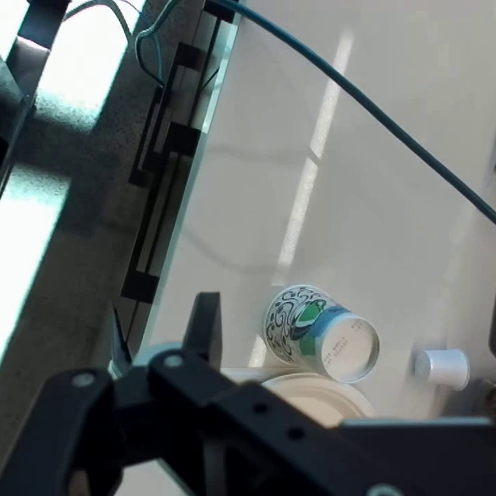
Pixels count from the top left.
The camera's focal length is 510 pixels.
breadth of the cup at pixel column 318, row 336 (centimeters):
7
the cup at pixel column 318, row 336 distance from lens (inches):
17
